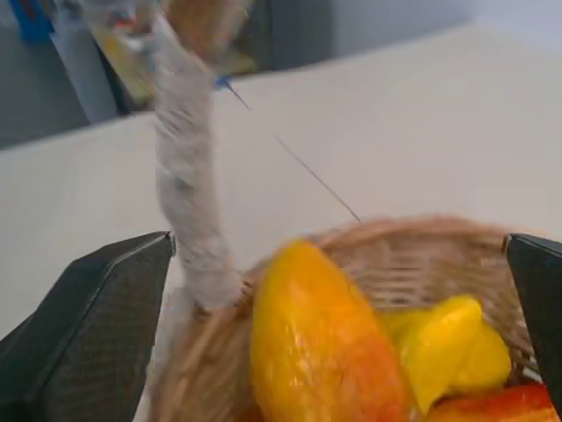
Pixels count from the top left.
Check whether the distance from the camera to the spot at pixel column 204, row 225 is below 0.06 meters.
no
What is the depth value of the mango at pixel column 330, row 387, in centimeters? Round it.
Somewhere near 14 centimeters.
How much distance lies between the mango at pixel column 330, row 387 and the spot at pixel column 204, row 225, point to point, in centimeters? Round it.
About 6 centimeters.
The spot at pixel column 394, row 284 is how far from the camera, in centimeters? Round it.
Roughly 23 centimeters.
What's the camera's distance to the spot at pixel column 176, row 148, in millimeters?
I'd estimate 124 millimeters.
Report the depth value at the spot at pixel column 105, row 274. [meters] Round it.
0.07 meters.
